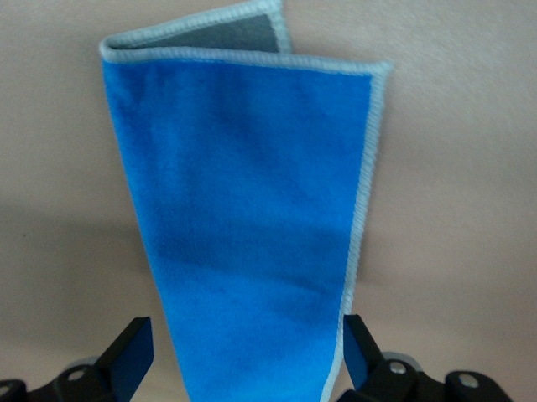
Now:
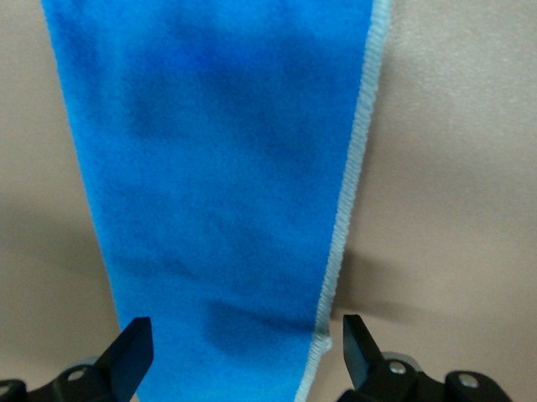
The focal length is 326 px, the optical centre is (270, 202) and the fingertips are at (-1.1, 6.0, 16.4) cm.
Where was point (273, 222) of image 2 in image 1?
[300, 253]
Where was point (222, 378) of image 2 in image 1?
[262, 379]
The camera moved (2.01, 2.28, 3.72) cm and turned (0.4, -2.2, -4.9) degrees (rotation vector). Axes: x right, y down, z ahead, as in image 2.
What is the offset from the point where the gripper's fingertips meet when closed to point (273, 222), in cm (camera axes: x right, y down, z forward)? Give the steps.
Same point in image 1: (300, 253)
Lens distortion: small
With the camera's turn undone = (300, 253) rotated by (-0.4, 2.2, 4.9) degrees = (308, 258)
Parallax in y = 258 - 222 = 36 px
Pixels from centre = 258 - 202 = 56 px
Depth = (focal length × move down - pixels from centre × move ahead) / parallax = (326 × 2.28 - 56 × 3.72) / 36 = (743.28 - 208.32) / 36 = 534.96 / 36 = 14.9 cm
Right of the camera = (x - centre x) × depth / focal length = (273 - 270) × 14.9 / 326 = 0.1 cm
Down from the camera = (y - centre y) × depth / focal length = (222 - 202) × 14.9 / 326 = 0.9 cm
From the fingertips = (right, down, depth) - fingertips = (0.1, 0.9, 14.9) - (-1.1, 6.0, 16.4) = (1.2, -5.1, -1.5) cm
Between the fingers? no
